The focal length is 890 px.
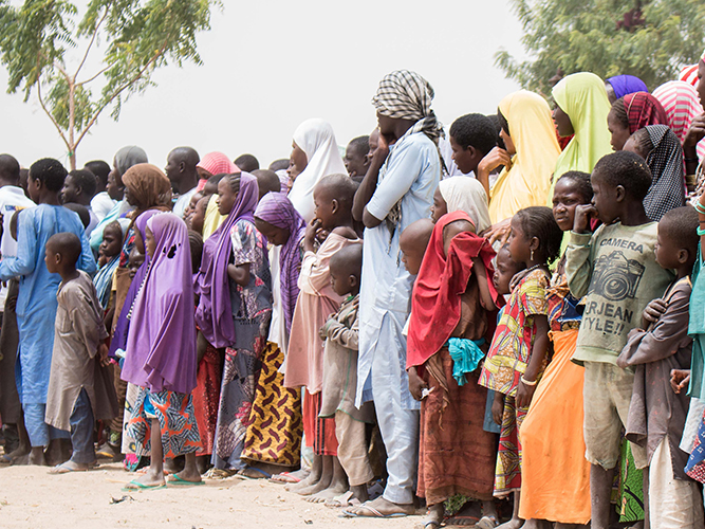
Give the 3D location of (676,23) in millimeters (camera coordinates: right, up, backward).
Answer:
(8154, 6042, -22345)

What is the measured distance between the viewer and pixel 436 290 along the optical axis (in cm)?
526

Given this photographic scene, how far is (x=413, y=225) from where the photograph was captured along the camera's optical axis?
559 centimetres

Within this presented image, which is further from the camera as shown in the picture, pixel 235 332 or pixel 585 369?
pixel 235 332

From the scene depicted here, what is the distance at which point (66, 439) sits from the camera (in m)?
7.79

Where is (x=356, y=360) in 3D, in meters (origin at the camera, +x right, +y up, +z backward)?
(0.03, -0.65, -6.09)

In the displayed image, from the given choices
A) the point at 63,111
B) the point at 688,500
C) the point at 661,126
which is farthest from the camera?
the point at 63,111

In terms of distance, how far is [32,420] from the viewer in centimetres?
770

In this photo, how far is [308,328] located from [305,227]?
0.83 meters

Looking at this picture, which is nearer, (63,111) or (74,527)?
(74,527)

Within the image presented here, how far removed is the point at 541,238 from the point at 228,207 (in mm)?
3245

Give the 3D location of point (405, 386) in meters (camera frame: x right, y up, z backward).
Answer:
(0.34, -0.78, -5.66)

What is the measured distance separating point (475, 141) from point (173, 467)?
356cm

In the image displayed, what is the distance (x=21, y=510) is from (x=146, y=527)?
3.81 ft

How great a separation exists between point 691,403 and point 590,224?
1149mm

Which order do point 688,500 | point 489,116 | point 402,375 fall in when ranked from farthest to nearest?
point 489,116, point 402,375, point 688,500

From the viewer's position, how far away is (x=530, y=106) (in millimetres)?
5650

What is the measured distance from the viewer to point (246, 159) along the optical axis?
11.6m

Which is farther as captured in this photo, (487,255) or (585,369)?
(487,255)

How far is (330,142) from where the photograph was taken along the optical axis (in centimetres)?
743

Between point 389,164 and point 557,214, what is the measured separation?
161 cm

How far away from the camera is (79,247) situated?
7.70m

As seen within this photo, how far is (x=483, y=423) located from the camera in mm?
5182
